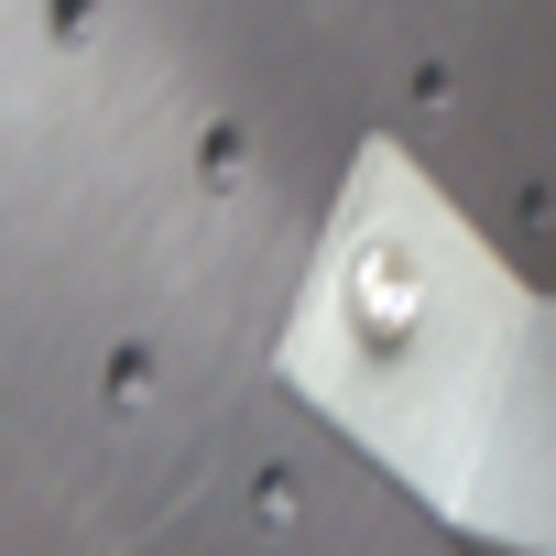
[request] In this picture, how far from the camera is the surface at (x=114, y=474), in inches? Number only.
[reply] 5.5
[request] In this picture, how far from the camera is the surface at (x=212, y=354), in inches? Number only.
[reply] 5.7
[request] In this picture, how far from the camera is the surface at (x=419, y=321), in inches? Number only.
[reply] 6.3
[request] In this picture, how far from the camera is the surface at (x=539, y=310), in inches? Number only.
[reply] 6.6
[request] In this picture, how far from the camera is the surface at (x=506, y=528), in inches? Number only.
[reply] 6.1
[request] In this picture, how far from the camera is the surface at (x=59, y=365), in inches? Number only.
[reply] 5.3
